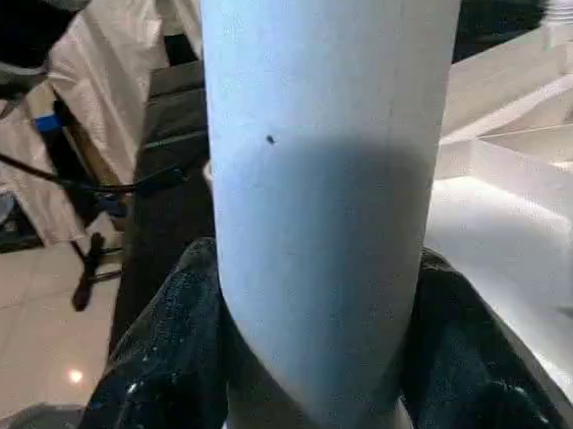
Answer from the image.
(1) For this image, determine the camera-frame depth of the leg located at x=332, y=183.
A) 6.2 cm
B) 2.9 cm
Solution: A) 6.2 cm
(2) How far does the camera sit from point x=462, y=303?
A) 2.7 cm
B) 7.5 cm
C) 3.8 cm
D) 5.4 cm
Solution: B) 7.5 cm
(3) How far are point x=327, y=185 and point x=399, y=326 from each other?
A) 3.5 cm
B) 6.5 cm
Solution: A) 3.5 cm
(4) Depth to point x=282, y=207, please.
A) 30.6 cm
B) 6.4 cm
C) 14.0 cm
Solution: B) 6.4 cm
